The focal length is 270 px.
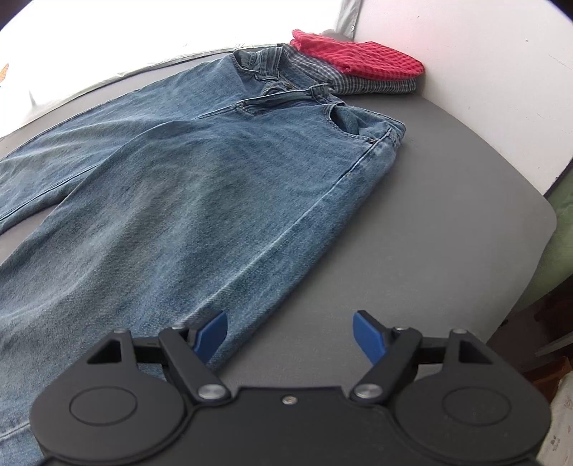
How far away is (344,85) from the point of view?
418mm

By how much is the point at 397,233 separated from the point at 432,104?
0.478 meters

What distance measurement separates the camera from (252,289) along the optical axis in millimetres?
194

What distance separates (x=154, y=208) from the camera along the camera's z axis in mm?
220

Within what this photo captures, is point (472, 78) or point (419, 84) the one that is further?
point (419, 84)

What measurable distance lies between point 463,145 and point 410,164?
200 millimetres

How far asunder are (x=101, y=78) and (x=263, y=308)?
2.160 feet

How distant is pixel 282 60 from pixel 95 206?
45.0 centimetres

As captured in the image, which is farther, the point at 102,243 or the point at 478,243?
the point at 478,243

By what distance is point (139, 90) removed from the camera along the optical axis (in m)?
0.381

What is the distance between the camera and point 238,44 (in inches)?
21.91

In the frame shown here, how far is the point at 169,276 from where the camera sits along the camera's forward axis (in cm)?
19.1

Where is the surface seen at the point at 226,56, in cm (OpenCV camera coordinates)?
(-12.0, -35.0, 38.6)

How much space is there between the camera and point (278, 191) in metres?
0.254

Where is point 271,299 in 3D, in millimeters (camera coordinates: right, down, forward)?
(-15, 38, 193)

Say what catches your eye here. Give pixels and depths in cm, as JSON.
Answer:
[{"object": "jeans", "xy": [186, 172], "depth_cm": 24.3}]

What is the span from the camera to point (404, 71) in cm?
45.8
